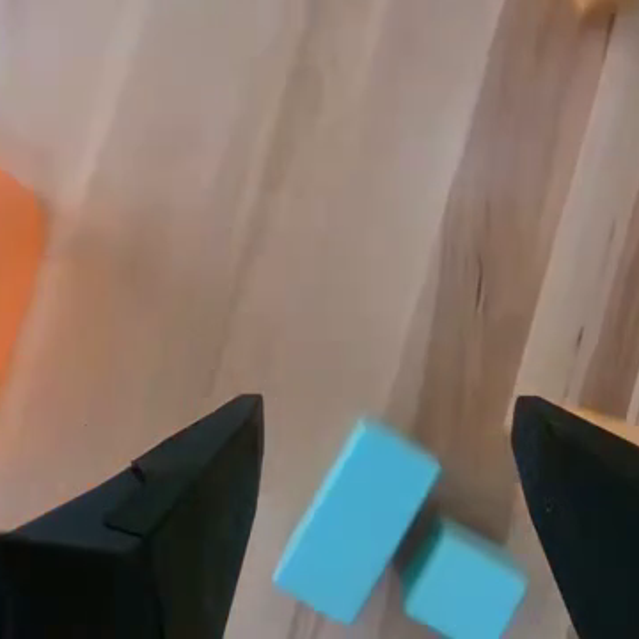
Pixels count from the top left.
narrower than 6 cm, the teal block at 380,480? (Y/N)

Y.

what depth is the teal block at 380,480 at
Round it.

18 cm.

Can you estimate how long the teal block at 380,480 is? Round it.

6 cm.

